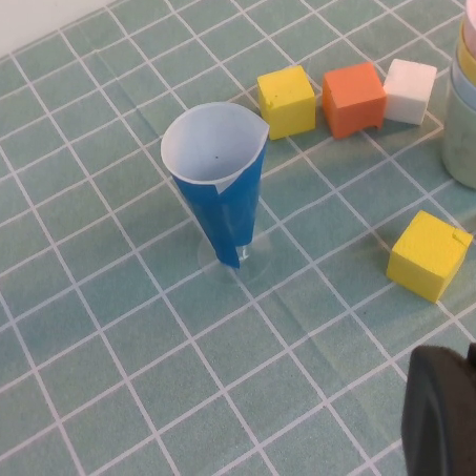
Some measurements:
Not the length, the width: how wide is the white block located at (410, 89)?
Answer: ~32 mm.
